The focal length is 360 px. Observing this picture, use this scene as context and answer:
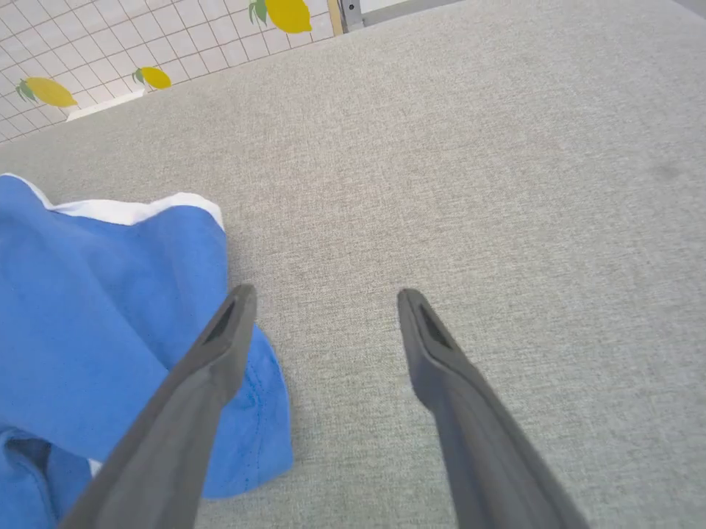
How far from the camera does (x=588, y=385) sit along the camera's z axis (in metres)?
0.15

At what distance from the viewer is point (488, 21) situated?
29.8 centimetres

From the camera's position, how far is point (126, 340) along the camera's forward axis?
146 mm

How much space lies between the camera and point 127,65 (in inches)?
29.36

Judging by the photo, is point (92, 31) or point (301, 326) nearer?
point (301, 326)

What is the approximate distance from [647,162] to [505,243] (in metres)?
0.09

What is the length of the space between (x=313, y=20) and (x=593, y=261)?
772mm

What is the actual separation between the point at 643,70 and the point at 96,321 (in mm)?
341

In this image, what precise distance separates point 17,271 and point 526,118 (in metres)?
0.29

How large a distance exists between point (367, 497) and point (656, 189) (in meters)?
0.20

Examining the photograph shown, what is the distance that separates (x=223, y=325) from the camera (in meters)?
0.09

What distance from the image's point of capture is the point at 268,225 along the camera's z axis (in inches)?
8.35

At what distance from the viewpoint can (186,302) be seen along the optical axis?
0.506 ft

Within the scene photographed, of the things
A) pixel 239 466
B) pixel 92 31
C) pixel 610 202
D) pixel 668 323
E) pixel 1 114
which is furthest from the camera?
pixel 1 114

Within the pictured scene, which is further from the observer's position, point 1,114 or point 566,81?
point 1,114

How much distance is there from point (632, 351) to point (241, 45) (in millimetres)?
860

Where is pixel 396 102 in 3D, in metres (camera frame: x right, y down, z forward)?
(0.029, -0.112, 0.254)

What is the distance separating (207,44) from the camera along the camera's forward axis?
29.00 inches

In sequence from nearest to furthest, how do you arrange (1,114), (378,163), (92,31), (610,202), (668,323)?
(668,323), (610,202), (378,163), (92,31), (1,114)

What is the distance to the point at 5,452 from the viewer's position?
0.14 metres

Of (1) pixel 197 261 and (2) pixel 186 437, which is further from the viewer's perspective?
(1) pixel 197 261

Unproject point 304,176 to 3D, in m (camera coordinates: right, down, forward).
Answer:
(-0.031, -0.056, 0.229)

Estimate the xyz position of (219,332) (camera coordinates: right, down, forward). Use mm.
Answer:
(-33, 17, 86)
